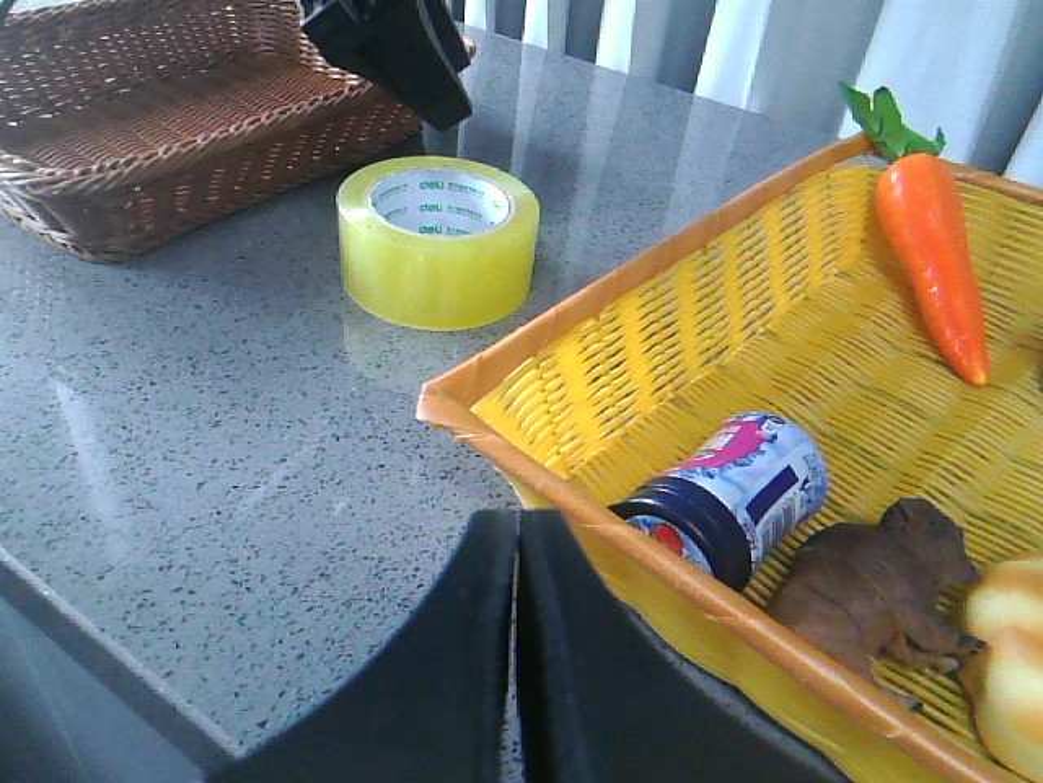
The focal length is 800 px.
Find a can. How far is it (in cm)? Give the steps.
Location: (734, 491)
Endpoints: (693, 456), (780, 540)
Apparent size = sqrt((780 - 693)^2 + (540 - 456)^2) = 121 px
Actual size ≈ 4.1 cm
Distance from the camera = focal length * actual size / apparent size = 800 * 4.1 / 121 = 27.1 cm
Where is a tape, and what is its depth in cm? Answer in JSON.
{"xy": [437, 243], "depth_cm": 41.0}
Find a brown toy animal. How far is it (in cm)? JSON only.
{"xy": [880, 578], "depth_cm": 27.6}
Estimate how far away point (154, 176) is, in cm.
41.3
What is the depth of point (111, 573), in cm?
29.8
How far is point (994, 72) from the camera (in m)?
0.609
